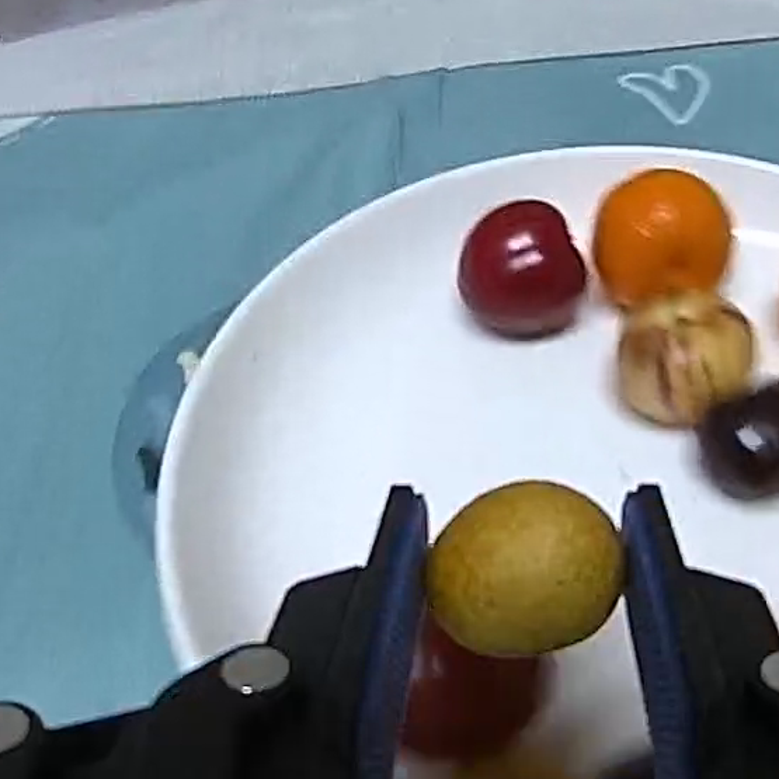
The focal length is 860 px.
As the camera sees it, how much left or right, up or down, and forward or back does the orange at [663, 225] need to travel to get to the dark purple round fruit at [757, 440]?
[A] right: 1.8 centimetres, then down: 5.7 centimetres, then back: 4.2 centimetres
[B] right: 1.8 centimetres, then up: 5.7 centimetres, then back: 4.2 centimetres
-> [A]
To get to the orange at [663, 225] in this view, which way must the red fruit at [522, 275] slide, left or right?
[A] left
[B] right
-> [B]
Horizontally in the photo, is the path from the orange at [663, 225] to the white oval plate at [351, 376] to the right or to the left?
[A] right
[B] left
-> [B]
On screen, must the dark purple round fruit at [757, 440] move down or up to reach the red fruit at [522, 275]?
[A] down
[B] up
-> [B]
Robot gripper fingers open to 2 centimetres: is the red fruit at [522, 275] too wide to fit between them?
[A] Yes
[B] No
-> [A]
